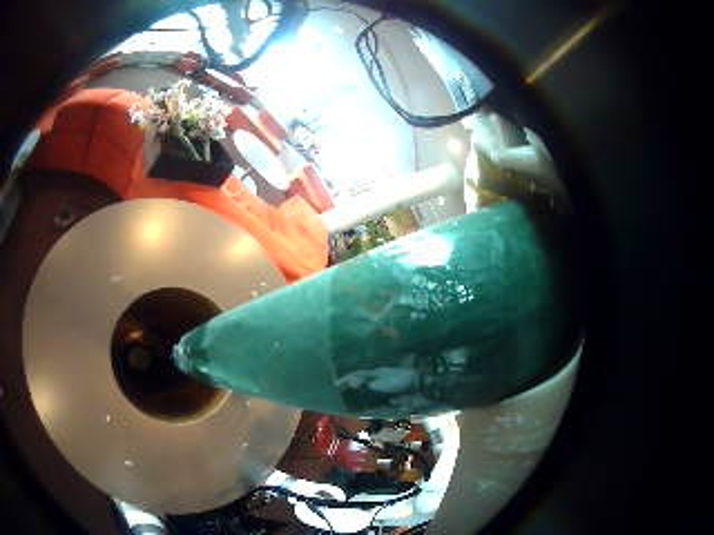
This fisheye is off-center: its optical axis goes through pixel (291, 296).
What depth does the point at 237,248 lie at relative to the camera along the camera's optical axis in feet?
1.822

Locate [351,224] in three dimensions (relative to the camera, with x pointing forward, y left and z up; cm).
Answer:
(280.7, -112.9, 134.3)

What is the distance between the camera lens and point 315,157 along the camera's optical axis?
439.1cm

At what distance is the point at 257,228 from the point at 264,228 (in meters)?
0.062

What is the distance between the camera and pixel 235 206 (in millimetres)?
768

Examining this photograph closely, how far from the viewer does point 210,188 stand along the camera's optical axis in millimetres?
660

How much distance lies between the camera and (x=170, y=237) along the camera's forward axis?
36.7 cm

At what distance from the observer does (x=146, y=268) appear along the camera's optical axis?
1.000 ft

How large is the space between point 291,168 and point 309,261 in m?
4.309

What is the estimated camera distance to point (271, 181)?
153.9 cm

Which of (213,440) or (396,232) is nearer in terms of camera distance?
(213,440)

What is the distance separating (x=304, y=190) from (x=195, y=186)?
108.10 inches

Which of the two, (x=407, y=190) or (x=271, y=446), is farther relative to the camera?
(x=407, y=190)

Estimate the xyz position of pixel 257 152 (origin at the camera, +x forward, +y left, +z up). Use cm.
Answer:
(150.0, 36.5, 164.6)

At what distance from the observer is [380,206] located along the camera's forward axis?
2.440m

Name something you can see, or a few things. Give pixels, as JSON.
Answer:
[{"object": "wrapped stem", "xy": [413, 313]}]

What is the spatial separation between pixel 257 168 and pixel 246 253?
1.411 meters

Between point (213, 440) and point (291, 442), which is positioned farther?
point (291, 442)
